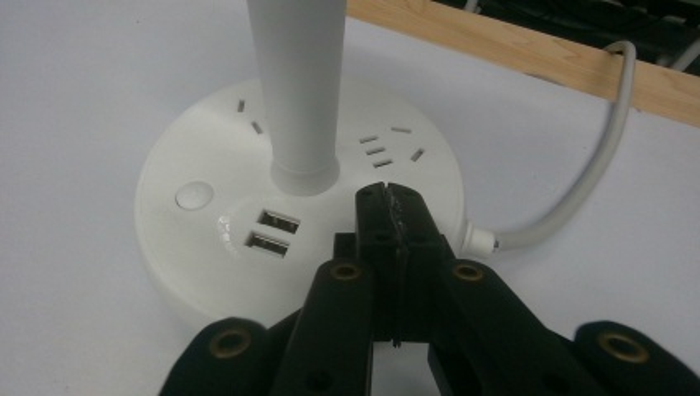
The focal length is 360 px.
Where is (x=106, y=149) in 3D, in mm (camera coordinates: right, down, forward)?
(-113, -22, 166)

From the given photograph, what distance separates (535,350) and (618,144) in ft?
0.60

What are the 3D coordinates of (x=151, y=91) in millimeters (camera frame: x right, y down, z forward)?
(-106, -57, 191)

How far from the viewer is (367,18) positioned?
288 mm

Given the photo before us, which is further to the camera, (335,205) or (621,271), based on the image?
(621,271)

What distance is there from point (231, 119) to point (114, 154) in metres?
0.07

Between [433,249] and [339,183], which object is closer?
[433,249]

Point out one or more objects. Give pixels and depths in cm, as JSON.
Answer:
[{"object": "stem", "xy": [299, 91], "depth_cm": 9.0}, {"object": "round button", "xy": [193, 195], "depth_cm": 12.0}]

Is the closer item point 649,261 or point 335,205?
point 335,205

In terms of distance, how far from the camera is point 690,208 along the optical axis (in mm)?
171

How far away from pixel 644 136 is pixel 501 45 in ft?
0.42

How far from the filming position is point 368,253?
0.08 m

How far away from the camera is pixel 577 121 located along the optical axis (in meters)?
0.20

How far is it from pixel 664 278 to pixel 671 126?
0.356 feet

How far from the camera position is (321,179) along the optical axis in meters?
0.12

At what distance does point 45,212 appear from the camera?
0.476 feet

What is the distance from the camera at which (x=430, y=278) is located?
3.00 inches

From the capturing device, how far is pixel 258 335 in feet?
0.19
